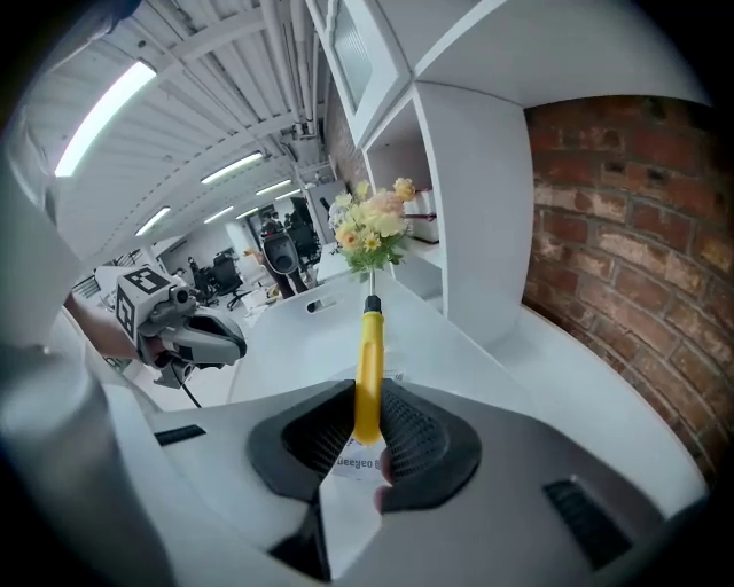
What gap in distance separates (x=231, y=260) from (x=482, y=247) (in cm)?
454.9

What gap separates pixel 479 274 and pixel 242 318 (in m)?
3.447

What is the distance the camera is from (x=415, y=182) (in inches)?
16.50

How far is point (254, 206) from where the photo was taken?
3637 mm

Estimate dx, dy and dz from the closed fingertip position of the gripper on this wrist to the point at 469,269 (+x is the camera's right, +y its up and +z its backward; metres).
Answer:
(0.170, 0.096, -0.147)

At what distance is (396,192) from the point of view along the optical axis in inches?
11.85

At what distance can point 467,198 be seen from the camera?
0.658ft

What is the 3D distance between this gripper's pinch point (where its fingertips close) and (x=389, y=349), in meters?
0.356

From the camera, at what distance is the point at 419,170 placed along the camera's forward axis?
405mm

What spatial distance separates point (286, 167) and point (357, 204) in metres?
4.420

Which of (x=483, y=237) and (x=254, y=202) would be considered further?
(x=254, y=202)

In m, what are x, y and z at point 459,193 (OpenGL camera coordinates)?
(0.121, 0.137, -0.195)

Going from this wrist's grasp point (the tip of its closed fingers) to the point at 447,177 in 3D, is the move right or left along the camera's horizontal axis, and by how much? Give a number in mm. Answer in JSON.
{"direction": "right", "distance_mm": 108}

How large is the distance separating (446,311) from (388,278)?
118 millimetres

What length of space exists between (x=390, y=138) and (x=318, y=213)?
2.197 metres

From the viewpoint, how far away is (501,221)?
22.8 centimetres

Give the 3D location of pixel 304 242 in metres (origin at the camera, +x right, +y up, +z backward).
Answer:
(-1.340, 1.142, -3.448)

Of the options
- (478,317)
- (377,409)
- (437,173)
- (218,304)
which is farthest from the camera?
(218,304)

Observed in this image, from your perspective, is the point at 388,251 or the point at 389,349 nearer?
the point at 388,251

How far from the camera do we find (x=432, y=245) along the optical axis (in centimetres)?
31.7

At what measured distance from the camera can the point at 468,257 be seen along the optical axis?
0.242 meters

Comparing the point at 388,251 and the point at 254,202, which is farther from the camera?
the point at 254,202

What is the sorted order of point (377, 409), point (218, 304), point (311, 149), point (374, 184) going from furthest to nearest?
point (218, 304) → point (311, 149) → point (374, 184) → point (377, 409)

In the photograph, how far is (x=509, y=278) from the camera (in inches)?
11.33

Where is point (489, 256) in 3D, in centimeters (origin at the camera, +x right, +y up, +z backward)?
(20.2, 6.7, -25.2)

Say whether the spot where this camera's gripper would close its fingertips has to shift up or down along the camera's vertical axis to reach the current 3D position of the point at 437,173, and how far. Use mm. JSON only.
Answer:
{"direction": "up", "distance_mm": 204}

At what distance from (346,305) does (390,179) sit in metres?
0.344
